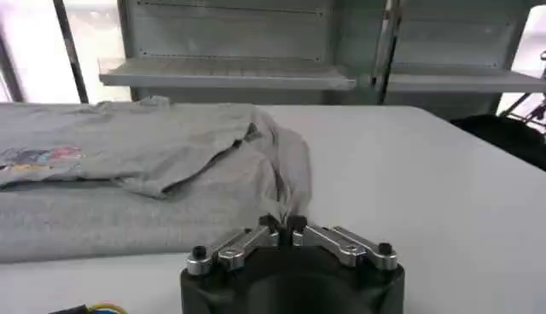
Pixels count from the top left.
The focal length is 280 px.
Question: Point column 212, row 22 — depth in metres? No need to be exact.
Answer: 1.3

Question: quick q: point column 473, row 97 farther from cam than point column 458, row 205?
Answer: yep

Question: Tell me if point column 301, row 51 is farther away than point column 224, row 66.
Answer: yep

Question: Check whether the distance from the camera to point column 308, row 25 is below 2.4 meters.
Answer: yep

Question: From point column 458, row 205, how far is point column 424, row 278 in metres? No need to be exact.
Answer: 0.1

